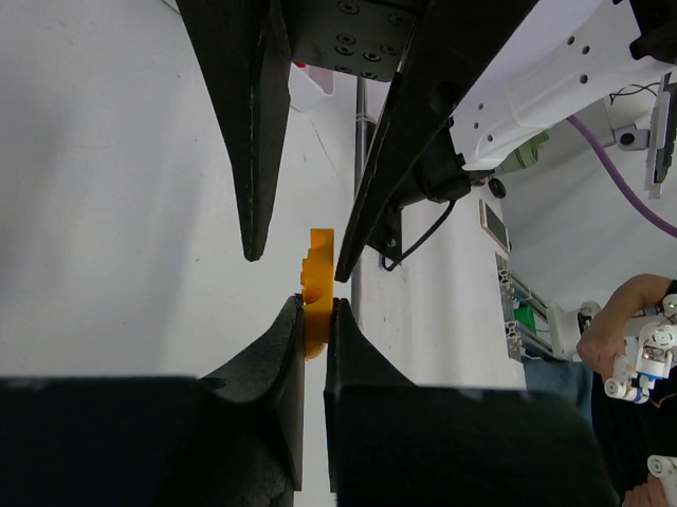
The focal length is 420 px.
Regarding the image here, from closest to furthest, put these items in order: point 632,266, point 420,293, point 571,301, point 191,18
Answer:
point 191,18 < point 420,293 < point 632,266 < point 571,301

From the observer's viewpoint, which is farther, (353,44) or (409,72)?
(353,44)

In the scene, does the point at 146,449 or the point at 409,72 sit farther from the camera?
the point at 409,72

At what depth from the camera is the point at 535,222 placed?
1.405 m

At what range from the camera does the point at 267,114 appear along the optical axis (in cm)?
12.0

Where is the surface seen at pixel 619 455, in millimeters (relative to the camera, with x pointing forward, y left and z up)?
(859, -593, -420)

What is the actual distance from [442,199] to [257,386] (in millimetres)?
470

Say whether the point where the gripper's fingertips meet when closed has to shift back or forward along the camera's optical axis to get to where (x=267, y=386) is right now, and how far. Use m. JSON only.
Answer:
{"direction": "back", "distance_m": 0.078}

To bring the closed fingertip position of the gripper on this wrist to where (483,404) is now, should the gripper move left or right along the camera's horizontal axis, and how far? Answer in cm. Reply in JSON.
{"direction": "right", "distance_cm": 1.8}

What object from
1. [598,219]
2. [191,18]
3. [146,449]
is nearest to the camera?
[146,449]

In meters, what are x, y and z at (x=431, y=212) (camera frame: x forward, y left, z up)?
(0.706, -0.160, 0.074)

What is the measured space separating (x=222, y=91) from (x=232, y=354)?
10.08 inches

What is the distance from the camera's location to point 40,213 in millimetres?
245

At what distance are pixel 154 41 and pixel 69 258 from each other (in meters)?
0.201

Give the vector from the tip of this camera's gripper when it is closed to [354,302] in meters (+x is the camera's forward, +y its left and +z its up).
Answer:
(0.322, -0.026, -0.035)

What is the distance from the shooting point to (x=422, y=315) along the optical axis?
1.945ft

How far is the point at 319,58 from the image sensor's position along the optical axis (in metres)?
0.150

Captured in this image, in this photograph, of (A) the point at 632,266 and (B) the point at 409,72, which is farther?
(A) the point at 632,266

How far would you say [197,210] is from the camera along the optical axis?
33.4cm

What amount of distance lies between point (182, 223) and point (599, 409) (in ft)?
3.272

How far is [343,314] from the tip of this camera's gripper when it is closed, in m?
0.027

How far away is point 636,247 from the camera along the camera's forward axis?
4.795 feet

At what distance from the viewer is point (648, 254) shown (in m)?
1.490

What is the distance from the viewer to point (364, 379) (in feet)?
0.256

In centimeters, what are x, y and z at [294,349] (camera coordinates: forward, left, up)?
(9.7, 1.0, -2.2)

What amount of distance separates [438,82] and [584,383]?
1.062 metres

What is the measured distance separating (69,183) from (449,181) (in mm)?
380
